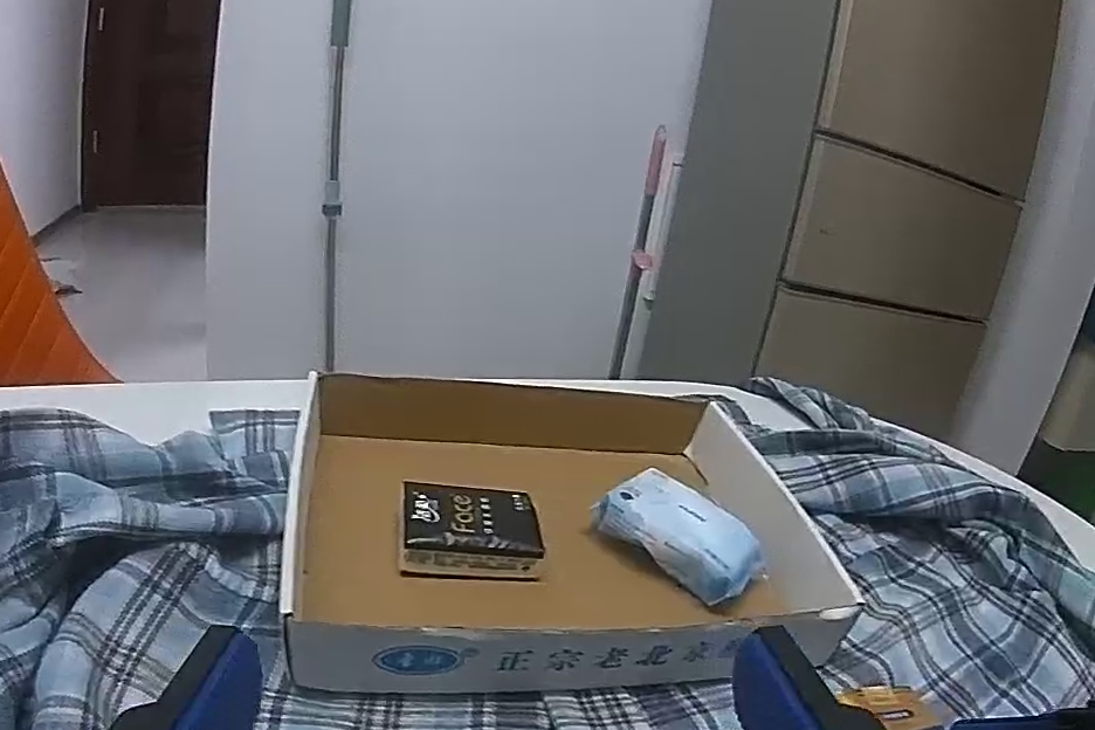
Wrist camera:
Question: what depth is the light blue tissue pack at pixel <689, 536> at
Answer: 0.329 m, roughly.

